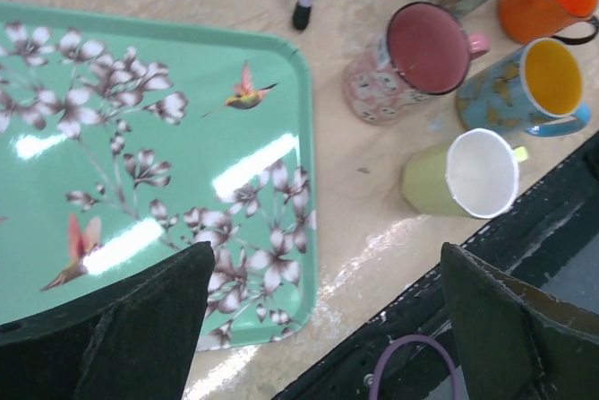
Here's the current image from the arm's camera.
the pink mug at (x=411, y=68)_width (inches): 2.8
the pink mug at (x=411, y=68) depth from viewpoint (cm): 35.0
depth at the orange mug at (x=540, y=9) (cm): 46.6
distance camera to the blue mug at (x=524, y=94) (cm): 38.1
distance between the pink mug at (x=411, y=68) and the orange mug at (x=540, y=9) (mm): 239
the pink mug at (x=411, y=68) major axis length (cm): 13.4
